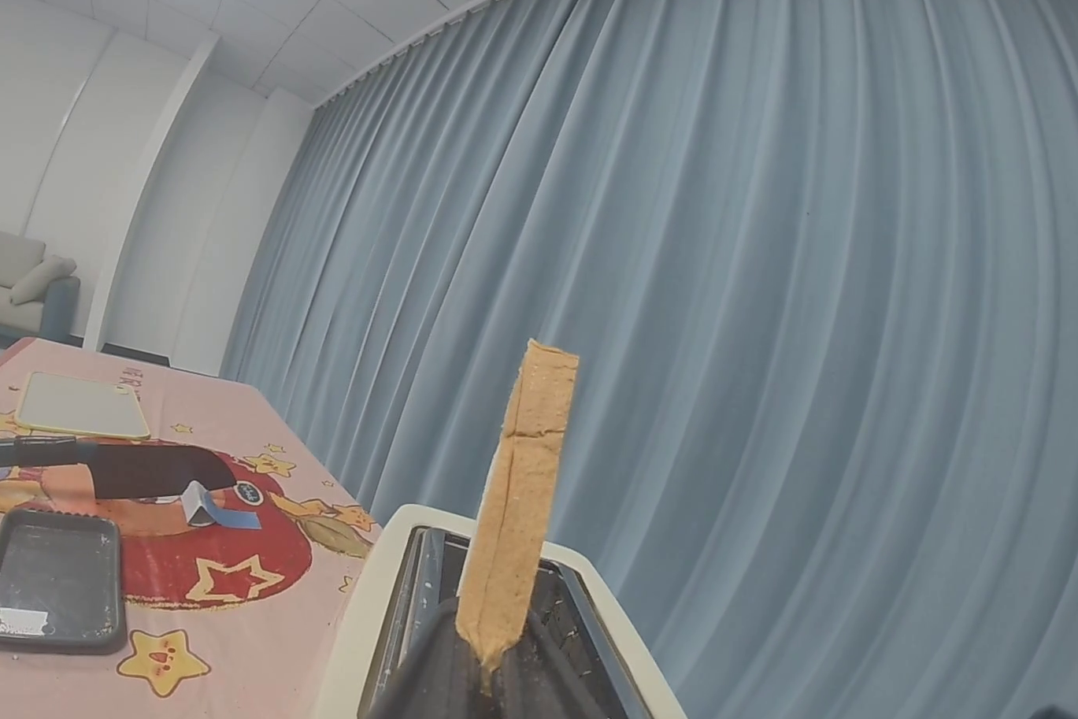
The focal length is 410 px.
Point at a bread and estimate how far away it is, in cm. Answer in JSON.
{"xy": [520, 493], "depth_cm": 8.5}
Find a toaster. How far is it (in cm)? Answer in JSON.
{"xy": [350, 692], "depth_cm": 9.6}
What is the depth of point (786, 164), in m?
0.686
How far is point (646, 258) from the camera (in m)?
0.866
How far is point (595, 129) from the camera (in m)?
1.061
